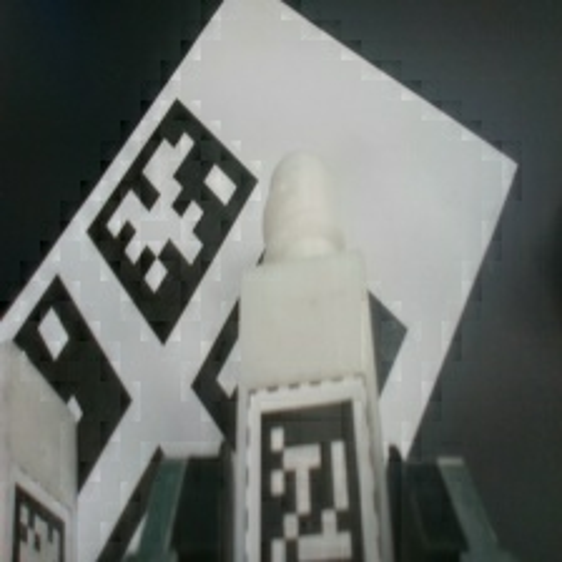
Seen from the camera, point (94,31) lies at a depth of 7.8 inches.
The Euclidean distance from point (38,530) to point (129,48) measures 5.2 inches.
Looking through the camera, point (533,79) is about 5.5 inches away.
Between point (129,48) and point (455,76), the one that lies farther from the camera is point (129,48).
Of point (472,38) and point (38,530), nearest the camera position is point (38,530).
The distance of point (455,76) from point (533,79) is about 1.0 inches.
